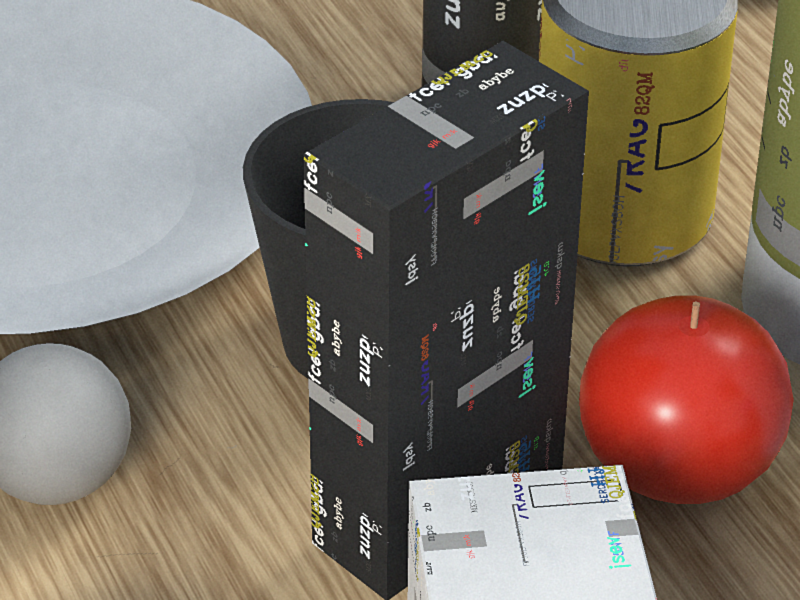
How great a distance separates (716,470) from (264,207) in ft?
0.603

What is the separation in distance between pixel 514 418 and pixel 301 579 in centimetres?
9.3

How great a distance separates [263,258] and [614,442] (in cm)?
14.9

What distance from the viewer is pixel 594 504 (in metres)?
0.803

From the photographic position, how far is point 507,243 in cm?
80.6

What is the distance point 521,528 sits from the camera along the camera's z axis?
2.607 ft

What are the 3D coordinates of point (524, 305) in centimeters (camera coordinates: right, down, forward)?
(4.1, 0.2, 83.2)

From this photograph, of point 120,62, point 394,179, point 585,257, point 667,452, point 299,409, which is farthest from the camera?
point 120,62

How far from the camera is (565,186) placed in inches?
32.07

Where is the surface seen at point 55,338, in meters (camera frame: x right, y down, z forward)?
(-0.132, 0.015, 0.965)

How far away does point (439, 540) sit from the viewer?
2.594ft

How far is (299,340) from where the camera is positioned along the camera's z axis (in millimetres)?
933

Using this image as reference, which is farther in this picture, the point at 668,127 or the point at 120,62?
the point at 120,62

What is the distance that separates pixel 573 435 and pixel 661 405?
0.076 meters

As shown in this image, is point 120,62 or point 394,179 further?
point 120,62

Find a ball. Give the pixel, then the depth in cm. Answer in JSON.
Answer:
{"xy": [59, 424], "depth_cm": 86.1}

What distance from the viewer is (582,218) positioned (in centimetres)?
98.6

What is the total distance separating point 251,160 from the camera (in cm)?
91.5
